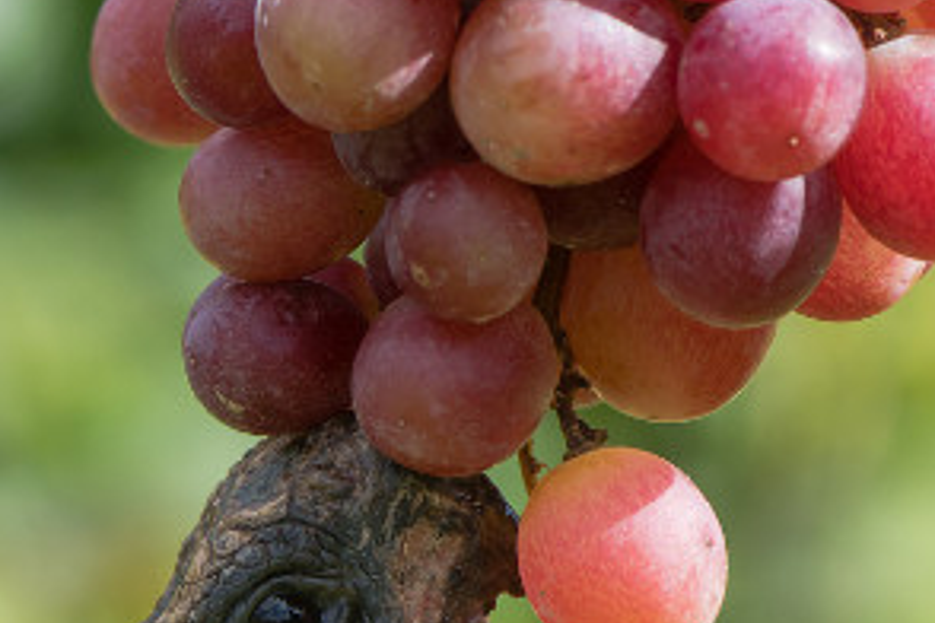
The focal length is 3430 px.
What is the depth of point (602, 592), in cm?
33.8
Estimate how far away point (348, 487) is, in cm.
36.9
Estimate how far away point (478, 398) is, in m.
0.342
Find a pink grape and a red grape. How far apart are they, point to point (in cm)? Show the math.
Pink grape: pixel (621, 557), depth ≈ 33.7 cm
Red grape: pixel (650, 341), depth ≈ 34.4 cm
Gap across the image ≈ 2.2 cm
Depth gap = 34.4 − 33.7 = 0.7 cm
Distance = √(gap across the image² + depth gap²) = √(2.2² + 0.7²) = 2.3 cm
